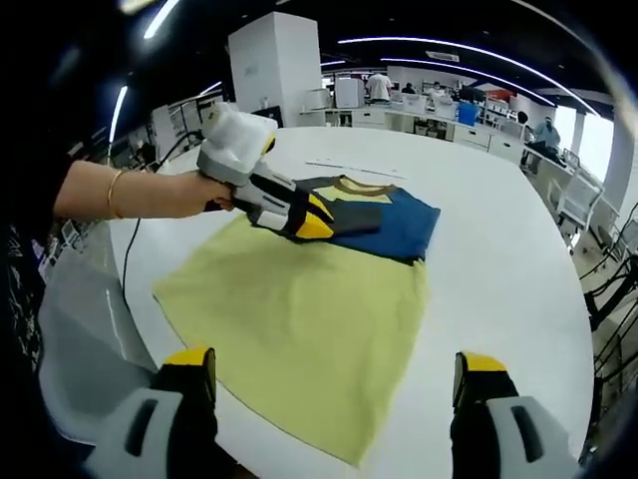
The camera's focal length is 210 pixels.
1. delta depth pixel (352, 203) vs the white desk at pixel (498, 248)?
Pixel (352, 203) is 4.3 inches farther back.
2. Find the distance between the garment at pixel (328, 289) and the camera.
9.5 inches.
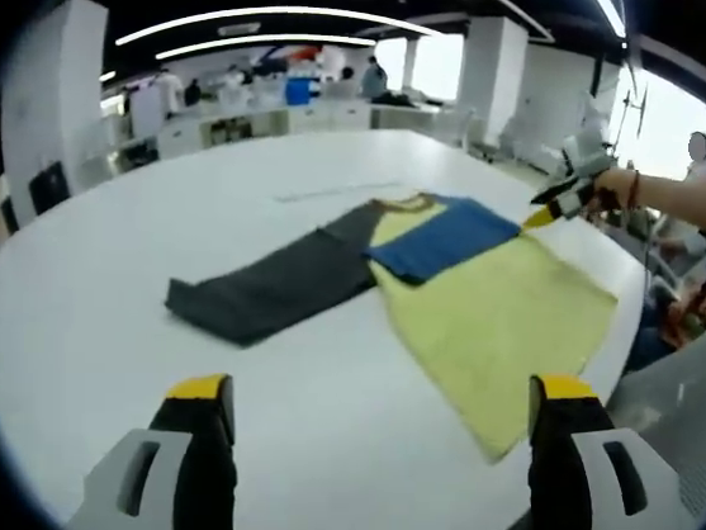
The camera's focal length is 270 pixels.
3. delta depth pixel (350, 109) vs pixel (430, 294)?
Pixel (350, 109) is 75.4 inches farther back.
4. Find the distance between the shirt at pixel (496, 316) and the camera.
11.1 inches.
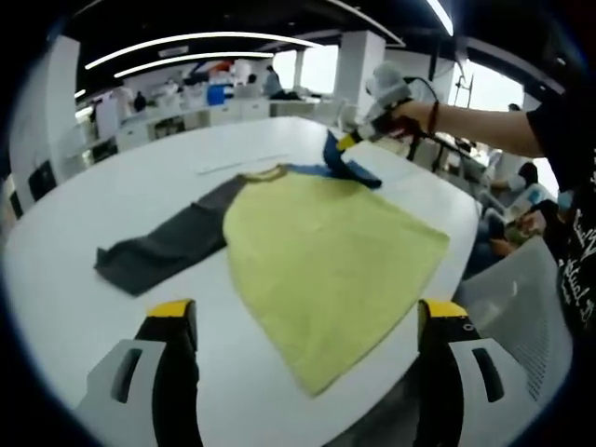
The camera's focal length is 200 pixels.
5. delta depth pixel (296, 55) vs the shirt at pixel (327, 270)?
Pixel (296, 55) is 167.8 inches farther back.
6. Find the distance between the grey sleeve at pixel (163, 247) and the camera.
9.9 inches.
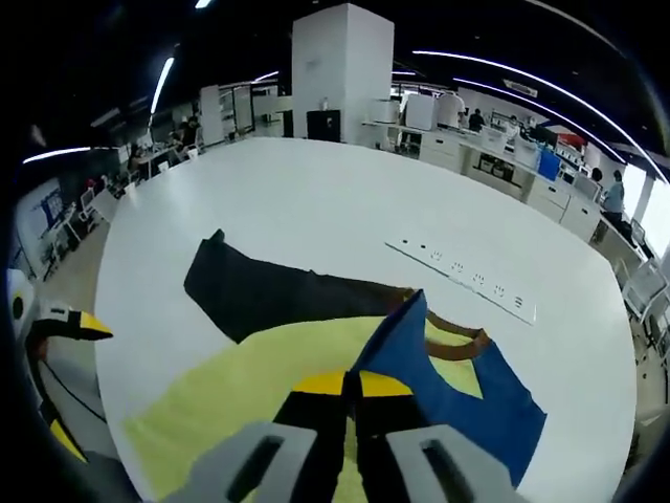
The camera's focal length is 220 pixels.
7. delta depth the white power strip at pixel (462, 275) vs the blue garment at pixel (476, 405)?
The white power strip at pixel (462, 275) is 6.1 inches farther back.
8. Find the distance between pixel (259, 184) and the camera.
23.5 inches.
